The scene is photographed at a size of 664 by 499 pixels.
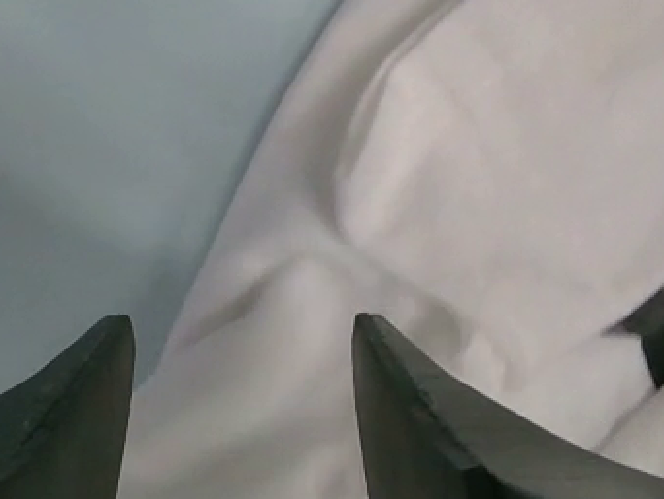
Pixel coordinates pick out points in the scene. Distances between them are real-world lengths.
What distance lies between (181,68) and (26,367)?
90 millimetres

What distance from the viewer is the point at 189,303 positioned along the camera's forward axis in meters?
0.196

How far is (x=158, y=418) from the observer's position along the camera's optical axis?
199mm

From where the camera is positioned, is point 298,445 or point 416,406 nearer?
point 416,406

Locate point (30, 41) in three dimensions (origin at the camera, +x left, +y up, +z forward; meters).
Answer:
(0.075, 0.052, 0.179)

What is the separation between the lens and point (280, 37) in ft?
0.615

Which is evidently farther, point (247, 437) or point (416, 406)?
point (247, 437)

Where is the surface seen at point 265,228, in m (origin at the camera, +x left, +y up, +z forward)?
(0.018, 0.006, 0.193)

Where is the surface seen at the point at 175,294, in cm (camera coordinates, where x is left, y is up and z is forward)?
(4.2, -1.2, 19.8)

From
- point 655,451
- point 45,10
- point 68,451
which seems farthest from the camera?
point 655,451

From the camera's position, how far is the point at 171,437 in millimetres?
200

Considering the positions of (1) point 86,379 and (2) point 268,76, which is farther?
(2) point 268,76

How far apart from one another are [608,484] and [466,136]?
5.40 inches

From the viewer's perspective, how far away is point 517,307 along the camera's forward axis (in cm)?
20.9

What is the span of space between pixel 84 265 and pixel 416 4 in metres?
0.107

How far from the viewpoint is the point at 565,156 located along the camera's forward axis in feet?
0.671

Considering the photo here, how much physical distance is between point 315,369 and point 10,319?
82 millimetres

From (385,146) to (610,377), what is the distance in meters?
0.096

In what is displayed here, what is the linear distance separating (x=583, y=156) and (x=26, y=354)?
0.157m

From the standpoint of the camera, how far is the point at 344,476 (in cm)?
21.5

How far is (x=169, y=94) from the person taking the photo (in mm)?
187

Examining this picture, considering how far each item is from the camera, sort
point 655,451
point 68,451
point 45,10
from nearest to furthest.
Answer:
1. point 68,451
2. point 45,10
3. point 655,451

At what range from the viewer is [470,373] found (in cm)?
21.3
